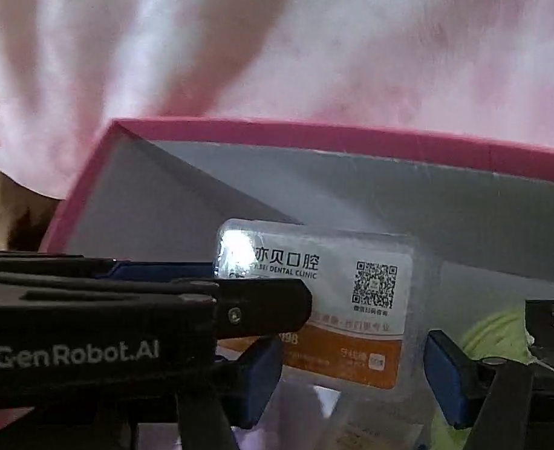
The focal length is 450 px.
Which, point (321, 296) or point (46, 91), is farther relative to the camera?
point (46, 91)

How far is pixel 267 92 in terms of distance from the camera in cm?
17.8

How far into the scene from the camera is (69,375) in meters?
0.071

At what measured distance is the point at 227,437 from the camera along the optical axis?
0.219 feet

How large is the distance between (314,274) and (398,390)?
0.043 meters

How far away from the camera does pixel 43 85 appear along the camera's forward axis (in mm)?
214

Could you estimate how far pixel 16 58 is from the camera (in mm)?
204

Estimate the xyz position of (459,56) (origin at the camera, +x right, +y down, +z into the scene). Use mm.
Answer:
(58, -56, 131)

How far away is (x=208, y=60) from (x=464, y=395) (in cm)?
15.3

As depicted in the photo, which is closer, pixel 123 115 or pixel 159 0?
pixel 159 0

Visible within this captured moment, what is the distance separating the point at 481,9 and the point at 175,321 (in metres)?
0.121

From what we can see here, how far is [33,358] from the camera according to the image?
0.071m

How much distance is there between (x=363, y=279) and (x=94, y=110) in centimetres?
17.0

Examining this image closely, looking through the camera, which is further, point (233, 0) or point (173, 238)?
point (173, 238)

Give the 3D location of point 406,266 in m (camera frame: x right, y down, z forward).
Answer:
(0.036, 0.011, 0.121)

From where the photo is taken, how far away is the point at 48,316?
2.83 inches

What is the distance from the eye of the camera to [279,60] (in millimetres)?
165

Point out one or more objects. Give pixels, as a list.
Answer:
- box [478, 148]
